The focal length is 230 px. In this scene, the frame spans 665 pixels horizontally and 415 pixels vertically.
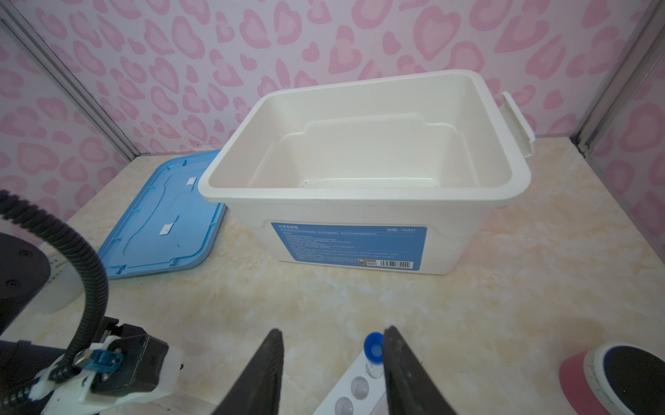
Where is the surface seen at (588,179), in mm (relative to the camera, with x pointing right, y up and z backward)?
(418, 44, -376)

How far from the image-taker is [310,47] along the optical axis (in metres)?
0.462

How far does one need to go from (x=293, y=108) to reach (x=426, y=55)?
265mm

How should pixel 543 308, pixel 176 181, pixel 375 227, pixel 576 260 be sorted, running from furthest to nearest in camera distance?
pixel 176 181 > pixel 576 260 > pixel 543 308 > pixel 375 227

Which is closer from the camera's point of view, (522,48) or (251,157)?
(251,157)

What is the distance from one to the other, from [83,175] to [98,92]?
225mm

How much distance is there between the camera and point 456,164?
1.090 ft

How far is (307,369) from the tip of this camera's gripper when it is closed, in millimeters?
231

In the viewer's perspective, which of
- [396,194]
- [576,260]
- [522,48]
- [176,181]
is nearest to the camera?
[396,194]

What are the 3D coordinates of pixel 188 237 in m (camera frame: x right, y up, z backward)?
(-0.277, -0.053, -0.453)

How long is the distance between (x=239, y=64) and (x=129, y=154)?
0.531 m

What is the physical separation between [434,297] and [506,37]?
1.375 feet

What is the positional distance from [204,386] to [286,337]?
11.2 centimetres

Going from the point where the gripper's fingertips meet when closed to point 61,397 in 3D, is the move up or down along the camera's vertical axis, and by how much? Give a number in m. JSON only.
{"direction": "down", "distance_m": 0.078}

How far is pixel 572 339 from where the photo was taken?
0.832ft

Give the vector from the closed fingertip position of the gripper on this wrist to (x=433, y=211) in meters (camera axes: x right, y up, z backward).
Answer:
(0.096, 0.048, -0.121)

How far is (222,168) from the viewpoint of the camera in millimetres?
287

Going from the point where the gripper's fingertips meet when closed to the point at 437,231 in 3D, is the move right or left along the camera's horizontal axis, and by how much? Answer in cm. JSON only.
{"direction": "right", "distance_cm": 11.2}

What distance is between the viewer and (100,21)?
50.4 cm

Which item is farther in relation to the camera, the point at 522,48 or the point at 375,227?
the point at 522,48

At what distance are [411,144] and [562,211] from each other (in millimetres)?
242

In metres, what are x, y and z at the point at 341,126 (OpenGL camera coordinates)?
(0.019, 0.133, -0.403)

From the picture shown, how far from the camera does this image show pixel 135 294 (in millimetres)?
398

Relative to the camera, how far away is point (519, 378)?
0.792ft

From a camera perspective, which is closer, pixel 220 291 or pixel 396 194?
pixel 396 194

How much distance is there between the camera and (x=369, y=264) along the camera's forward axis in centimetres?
32.6

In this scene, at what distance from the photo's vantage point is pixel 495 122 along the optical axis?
0.233 meters
